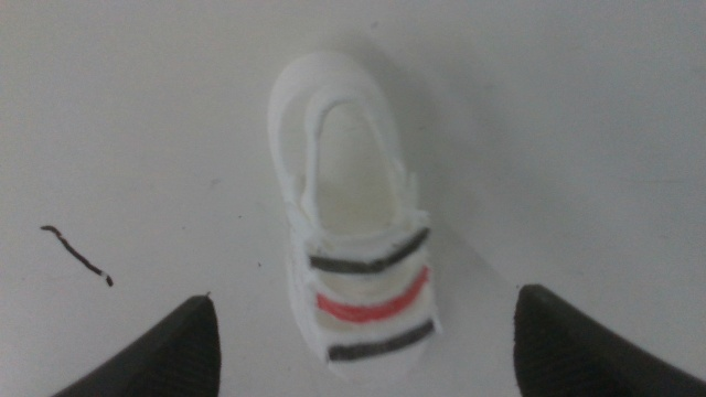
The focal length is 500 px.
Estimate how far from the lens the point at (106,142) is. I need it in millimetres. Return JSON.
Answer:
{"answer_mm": 183}
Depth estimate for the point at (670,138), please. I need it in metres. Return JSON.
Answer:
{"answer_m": 0.23}
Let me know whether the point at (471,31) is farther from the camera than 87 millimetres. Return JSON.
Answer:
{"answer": true}
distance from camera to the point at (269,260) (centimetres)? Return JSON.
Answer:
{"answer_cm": 20}
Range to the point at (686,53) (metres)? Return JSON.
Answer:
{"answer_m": 0.22}
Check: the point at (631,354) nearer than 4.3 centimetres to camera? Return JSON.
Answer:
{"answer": false}
